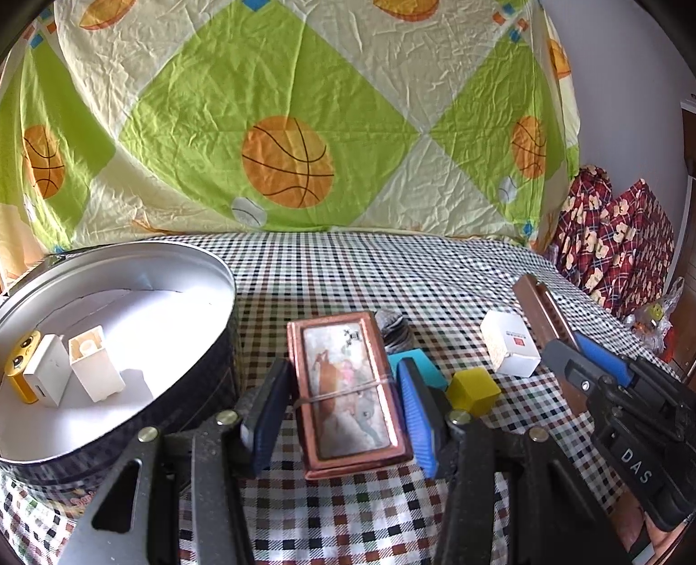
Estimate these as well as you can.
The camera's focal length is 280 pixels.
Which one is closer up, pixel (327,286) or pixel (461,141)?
Pixel (327,286)
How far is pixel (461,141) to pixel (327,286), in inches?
15.8 inches
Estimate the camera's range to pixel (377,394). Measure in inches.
4.1 inches
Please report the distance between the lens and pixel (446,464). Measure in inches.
2.5 inches
